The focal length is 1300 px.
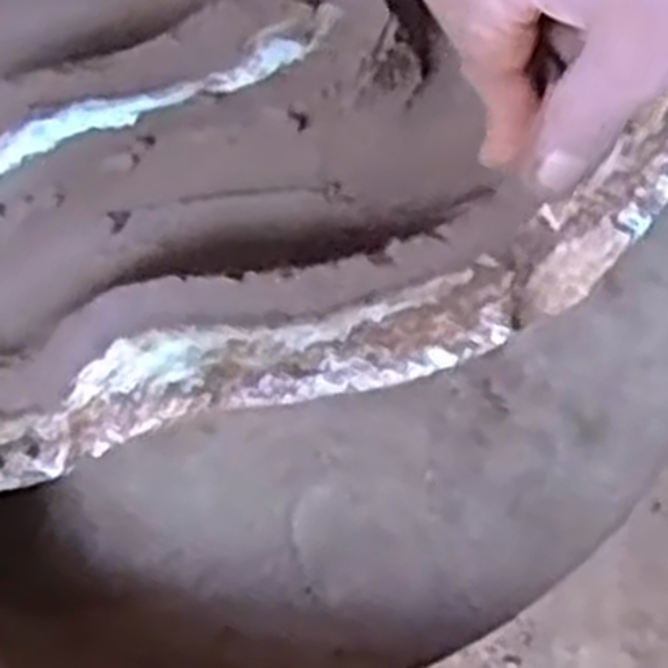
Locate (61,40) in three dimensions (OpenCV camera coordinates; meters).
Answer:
(-0.092, -0.099, 0.433)

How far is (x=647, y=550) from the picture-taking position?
0.715 meters

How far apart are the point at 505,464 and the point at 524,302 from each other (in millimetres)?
64

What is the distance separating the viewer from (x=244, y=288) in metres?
0.395

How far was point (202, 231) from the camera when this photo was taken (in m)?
0.418

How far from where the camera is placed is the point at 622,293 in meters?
0.456

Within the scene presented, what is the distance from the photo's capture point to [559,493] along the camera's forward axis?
44.5 centimetres

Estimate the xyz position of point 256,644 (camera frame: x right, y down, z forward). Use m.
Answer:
(-0.026, 0.102, 0.433)

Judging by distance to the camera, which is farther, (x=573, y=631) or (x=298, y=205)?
(x=573, y=631)

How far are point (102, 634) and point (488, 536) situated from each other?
0.433 feet

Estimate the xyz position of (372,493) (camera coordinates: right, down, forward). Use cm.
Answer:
(1.3, 5.3, 43.9)

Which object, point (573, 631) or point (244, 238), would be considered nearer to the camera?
point (244, 238)

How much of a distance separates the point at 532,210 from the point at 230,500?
140 mm

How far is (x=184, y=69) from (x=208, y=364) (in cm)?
9.6

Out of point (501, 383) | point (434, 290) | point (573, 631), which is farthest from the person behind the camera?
point (573, 631)

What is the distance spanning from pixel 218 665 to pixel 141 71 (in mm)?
195

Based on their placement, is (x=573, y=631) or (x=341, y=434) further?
(x=573, y=631)

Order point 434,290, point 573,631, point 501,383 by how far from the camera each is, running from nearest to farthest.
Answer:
point 434,290, point 501,383, point 573,631

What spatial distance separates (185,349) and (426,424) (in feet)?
0.318

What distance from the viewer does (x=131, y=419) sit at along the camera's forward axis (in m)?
0.391

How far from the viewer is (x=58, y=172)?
400 millimetres

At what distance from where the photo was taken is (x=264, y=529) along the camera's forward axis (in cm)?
43.9

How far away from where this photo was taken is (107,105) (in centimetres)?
40.5
